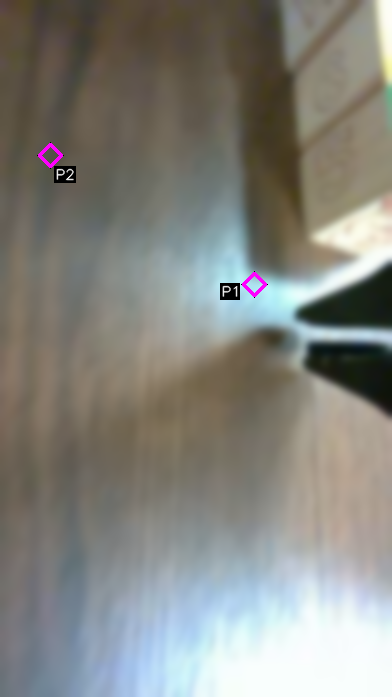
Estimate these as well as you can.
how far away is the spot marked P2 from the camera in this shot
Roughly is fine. 8 cm
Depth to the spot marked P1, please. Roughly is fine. 10 cm
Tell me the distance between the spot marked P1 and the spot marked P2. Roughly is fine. 6 cm
